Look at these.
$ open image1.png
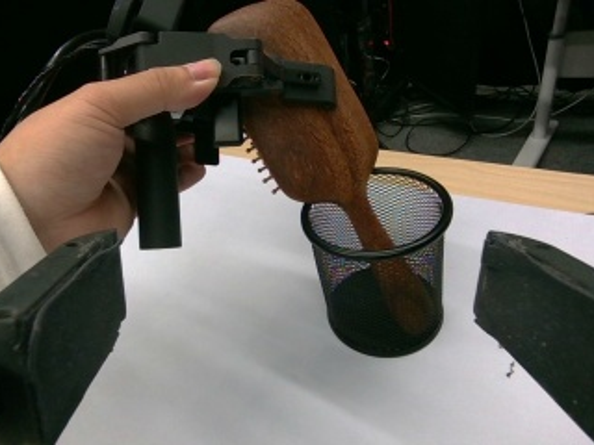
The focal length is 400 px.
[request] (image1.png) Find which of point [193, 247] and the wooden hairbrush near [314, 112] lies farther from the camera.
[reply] point [193, 247]
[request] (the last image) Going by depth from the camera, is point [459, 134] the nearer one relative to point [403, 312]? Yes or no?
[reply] no
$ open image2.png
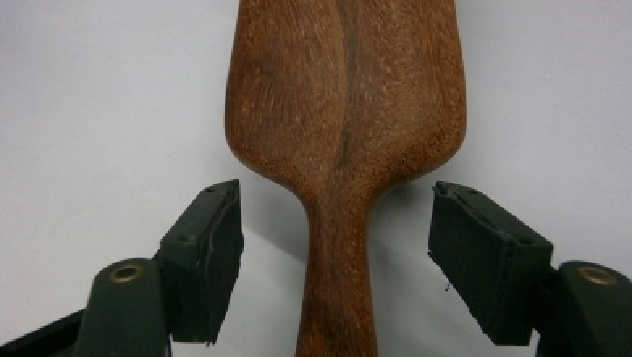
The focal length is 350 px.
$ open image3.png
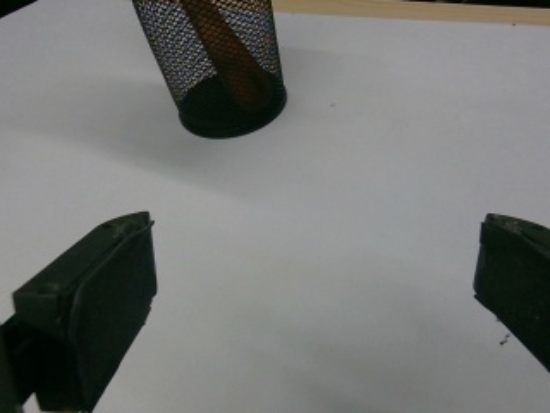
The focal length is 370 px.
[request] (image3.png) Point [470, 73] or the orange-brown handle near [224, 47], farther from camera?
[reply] point [470, 73]
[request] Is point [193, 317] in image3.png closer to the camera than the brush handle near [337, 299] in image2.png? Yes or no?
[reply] no
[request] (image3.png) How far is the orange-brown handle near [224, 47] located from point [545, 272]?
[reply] about 195 mm
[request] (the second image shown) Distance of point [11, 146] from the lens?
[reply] about 170 mm
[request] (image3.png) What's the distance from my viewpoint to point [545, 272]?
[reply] about 73 mm
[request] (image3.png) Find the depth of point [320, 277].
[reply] about 177 mm
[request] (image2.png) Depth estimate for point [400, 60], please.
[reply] about 92 mm
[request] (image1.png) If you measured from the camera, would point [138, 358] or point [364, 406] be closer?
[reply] point [364, 406]
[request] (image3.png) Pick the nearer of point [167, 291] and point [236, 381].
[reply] point [236, 381]
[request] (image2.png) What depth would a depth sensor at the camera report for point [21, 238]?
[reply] about 143 mm
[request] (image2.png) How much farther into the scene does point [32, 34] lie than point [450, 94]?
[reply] about 124 mm
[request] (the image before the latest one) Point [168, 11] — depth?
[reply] about 211 mm
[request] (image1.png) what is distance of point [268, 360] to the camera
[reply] about 293 mm
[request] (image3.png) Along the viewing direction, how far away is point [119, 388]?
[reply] about 157 mm
